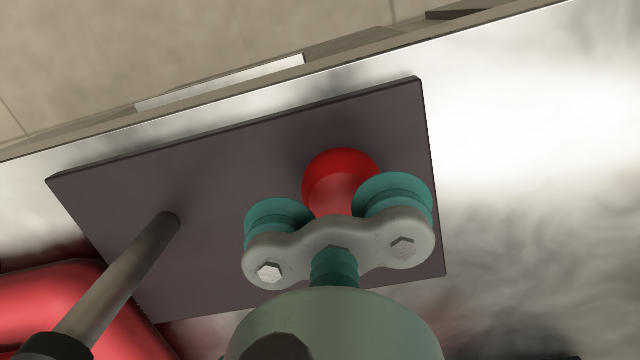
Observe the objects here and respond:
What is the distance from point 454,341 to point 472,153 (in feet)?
0.538

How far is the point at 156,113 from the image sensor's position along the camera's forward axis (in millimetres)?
186

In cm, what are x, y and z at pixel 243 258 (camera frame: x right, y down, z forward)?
(-2.8, 2.8, 11.3)

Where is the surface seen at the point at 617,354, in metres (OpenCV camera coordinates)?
(0.237, 0.139, 0.249)

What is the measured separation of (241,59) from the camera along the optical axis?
0.995m

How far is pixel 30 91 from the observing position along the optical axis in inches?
42.29

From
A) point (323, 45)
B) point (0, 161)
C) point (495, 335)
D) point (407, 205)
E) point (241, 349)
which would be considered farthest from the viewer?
point (323, 45)

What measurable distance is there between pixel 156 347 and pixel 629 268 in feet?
1.115

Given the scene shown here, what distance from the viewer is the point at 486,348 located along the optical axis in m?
0.253

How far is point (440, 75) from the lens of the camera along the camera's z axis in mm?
158

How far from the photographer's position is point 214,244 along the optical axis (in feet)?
0.656

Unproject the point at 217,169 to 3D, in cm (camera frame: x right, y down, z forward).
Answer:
(-5.7, -0.6, 17.5)

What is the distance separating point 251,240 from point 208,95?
116 millimetres

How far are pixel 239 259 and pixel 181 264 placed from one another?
0.040 meters

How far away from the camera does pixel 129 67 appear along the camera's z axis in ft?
3.353

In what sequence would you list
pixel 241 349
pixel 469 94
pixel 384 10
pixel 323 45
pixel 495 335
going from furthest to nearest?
pixel 384 10 > pixel 323 45 > pixel 495 335 > pixel 469 94 > pixel 241 349

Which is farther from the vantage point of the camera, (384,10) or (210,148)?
(384,10)

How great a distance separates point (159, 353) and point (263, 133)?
19.9 centimetres

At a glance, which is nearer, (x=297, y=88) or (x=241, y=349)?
(x=241, y=349)

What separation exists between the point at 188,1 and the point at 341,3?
1.483 feet

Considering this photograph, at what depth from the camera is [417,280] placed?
20.7 cm

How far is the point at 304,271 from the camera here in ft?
0.374

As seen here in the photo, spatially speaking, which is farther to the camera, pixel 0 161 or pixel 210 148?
pixel 0 161
